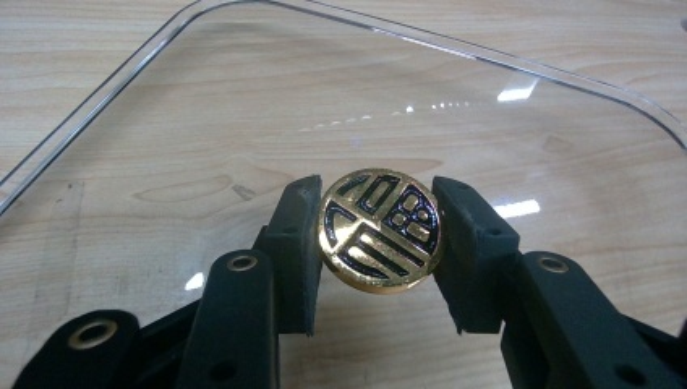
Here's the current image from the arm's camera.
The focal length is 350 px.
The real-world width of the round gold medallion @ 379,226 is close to 31 millimetres.
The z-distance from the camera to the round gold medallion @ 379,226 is 89 millimetres.
